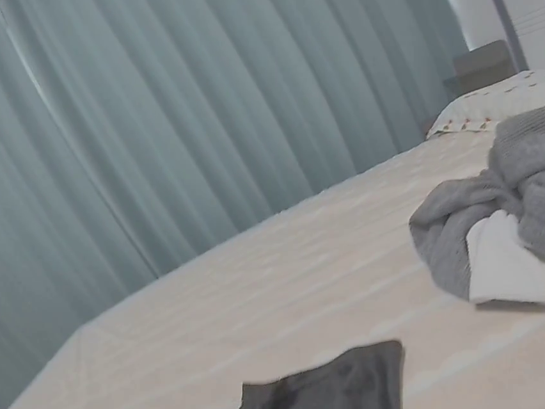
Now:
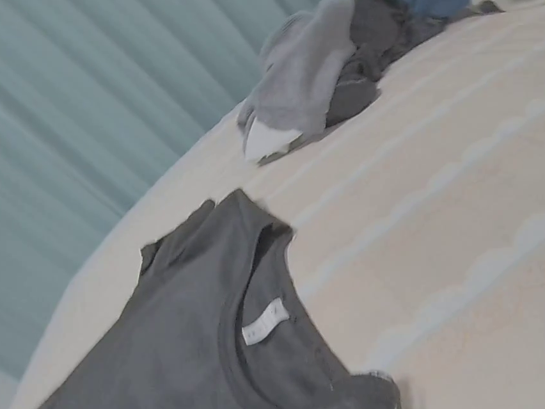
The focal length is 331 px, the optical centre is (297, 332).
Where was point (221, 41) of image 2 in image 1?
[313, 115]
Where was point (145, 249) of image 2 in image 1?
[247, 392]
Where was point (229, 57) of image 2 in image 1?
[316, 135]
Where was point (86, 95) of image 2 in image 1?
[155, 129]
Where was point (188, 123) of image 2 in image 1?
[255, 192]
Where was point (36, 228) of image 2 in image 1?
[58, 253]
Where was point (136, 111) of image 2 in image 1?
[203, 163]
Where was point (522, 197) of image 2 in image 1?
out of view
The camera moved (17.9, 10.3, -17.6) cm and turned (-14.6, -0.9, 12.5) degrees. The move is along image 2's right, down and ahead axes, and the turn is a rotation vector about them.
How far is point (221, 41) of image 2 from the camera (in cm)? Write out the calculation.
Same point in image 1: (313, 115)
Lens distortion: too large to triangulate
Estimated depth ≈ 109.3 cm
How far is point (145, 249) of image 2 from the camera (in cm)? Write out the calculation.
Same point in image 1: (247, 392)
Lens distortion: too large to triangulate
Estimated depth ≈ 42.3 cm
